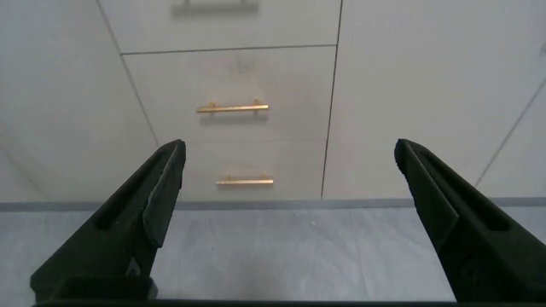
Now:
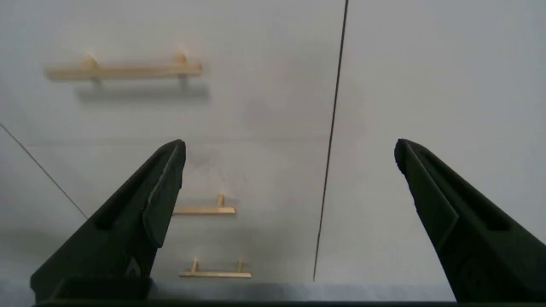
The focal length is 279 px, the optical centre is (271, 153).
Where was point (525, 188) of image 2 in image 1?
[472, 85]
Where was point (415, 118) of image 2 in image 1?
[398, 27]
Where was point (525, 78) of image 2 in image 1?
out of view
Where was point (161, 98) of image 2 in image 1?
[245, 12]
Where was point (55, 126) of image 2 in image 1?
[172, 35]
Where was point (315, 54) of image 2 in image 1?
out of view
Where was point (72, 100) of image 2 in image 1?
[189, 14]
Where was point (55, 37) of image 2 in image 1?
out of view
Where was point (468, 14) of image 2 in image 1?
out of view
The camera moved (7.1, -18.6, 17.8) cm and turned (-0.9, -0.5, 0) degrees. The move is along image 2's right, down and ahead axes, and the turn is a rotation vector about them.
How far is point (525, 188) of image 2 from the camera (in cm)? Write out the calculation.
Same point in image 1: (472, 85)
Lens distortion: small
Without the rotation = (472, 85) rotated by (0.9, 0.5, 0) degrees = (477, 80)
Disparity in y = 80 - 188 = -108 px
Pixels from centre = 80 - 153 = -73 px
Depth = (focal length * move down - pixels from centre * move ahead) / disparity = (279 * (-18.6) - (-73) * 17.8) / (-108) = (-5189.4 - (-1299.4)) / (-108) = -3890 / (-108) = 36.0 cm
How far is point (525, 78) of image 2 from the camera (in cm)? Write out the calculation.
Same point in image 1: out of view, so can't triangulate
Estimated depth ~ 24.5 cm
